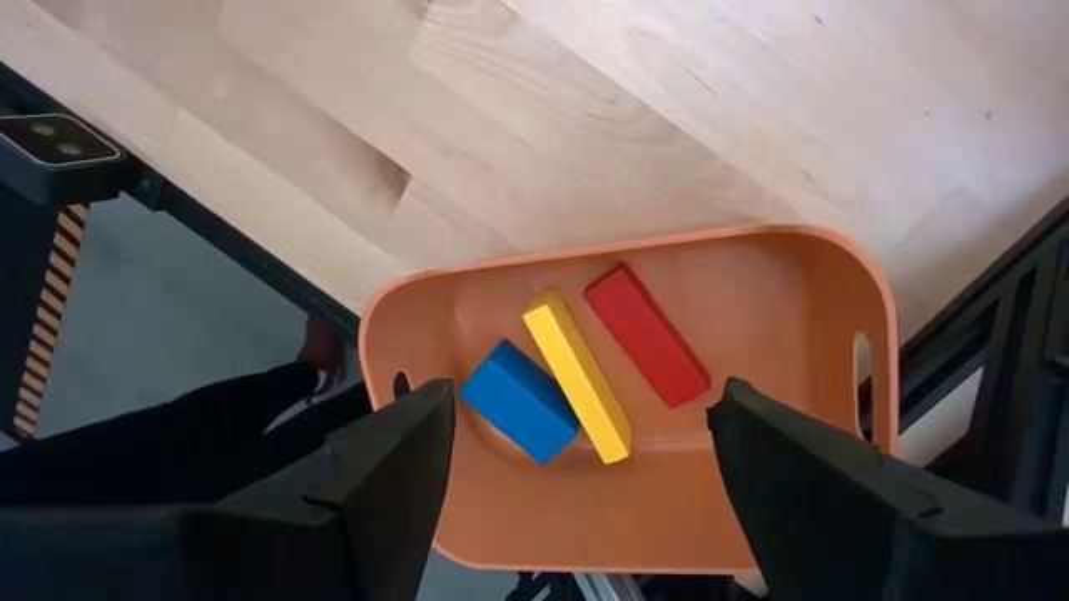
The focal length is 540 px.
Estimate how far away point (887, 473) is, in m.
0.068
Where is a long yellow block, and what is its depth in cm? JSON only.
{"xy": [547, 318], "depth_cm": 26.5}
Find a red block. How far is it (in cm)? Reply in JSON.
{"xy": [625, 308], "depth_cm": 26.6}
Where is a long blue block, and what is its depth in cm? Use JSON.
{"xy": [510, 391], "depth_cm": 27.7}
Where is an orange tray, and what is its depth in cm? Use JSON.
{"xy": [770, 292], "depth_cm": 26.3}
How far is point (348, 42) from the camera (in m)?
0.271
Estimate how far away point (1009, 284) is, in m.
0.223
